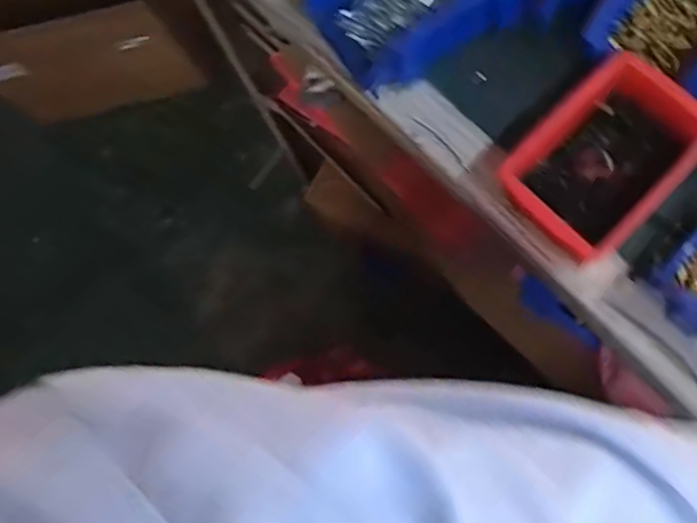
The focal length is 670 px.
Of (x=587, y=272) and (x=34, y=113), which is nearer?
(x=587, y=272)

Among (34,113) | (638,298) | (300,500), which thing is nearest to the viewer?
(300,500)

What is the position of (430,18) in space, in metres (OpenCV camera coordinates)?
(0.065, -0.193, 0.513)

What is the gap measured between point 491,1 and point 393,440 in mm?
433

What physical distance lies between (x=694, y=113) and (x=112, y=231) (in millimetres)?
1294

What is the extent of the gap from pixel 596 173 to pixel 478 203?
0.096 metres

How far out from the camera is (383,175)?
3.321ft

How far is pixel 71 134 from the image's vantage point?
1465 mm

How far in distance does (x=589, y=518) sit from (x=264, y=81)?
975mm

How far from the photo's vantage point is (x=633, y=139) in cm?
48.8

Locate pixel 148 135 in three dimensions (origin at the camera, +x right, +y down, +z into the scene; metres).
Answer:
(-0.397, -0.265, 1.469)

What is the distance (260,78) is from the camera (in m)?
1.054

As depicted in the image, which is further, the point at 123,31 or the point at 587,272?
the point at 123,31

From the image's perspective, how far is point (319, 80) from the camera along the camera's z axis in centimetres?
88.6

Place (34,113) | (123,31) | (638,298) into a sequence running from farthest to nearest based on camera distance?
(34,113), (123,31), (638,298)

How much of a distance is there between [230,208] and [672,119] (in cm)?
110.9

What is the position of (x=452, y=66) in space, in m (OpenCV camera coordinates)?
(0.093, -0.174, 0.579)

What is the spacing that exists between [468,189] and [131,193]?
3.666ft

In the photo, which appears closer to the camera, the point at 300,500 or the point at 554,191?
the point at 300,500

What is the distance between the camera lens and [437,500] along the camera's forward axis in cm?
15.6

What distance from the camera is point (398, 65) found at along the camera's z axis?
0.529 meters

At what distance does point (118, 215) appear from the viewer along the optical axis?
4.937 feet

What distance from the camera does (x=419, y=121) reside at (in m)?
0.530
